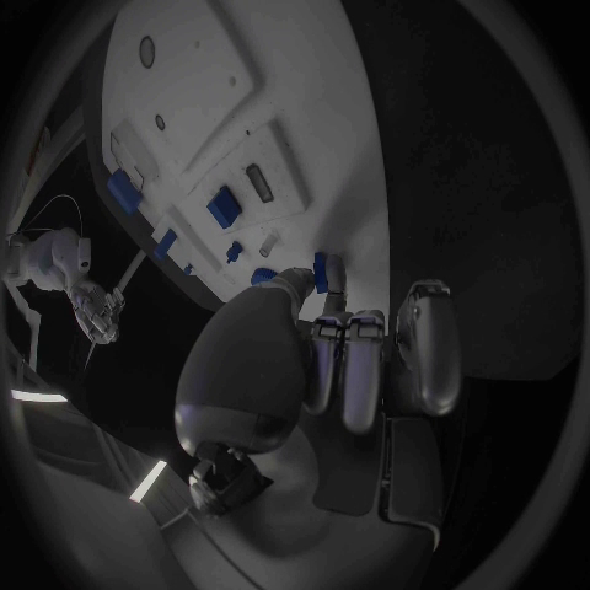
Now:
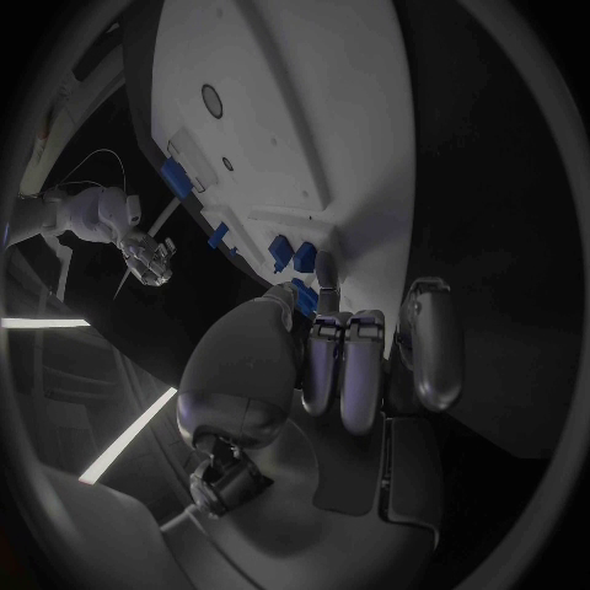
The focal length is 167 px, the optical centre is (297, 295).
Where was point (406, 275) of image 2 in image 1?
[377, 133]
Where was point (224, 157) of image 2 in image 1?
[157, 116]
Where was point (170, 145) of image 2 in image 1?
[112, 139]
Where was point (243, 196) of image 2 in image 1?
[178, 158]
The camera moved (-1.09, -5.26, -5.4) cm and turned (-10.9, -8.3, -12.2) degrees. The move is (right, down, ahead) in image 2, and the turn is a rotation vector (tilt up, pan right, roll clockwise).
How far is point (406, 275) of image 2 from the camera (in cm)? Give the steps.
Match in image 1: (377, 133)
Lens distortion: too large to triangulate
Depth ≈ 9.6 cm
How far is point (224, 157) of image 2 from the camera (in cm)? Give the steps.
Match in image 1: (157, 116)
Lens distortion: too large to triangulate
Depth ≈ 11.6 cm
